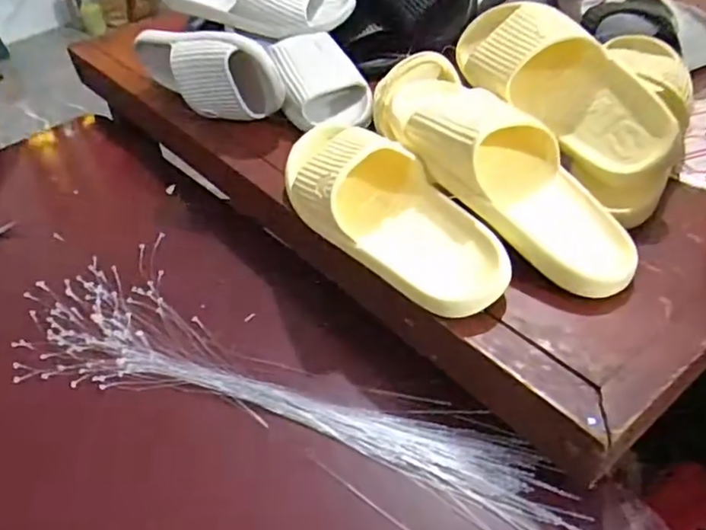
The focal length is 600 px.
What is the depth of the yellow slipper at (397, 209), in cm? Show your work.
Edges: (294, 143), (504, 292)
Actual span parallel to the image plane ≈ 23.3 cm
Span in pixels = √((504 − 294)² + (292 − 143)²) = 257 px
Depth = focal length × actual span ÷ span in pixels = 600 × 23.3 ÷ 257 = 54.4 cm
